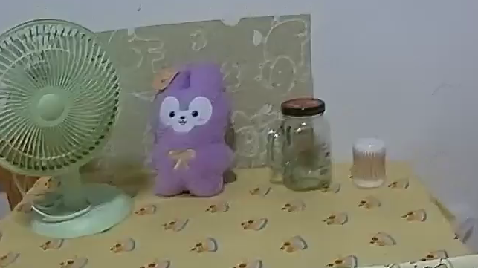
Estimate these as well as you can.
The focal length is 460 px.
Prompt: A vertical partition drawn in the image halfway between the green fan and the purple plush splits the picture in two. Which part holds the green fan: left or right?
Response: left

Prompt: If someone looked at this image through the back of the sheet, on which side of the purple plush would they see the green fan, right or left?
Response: right

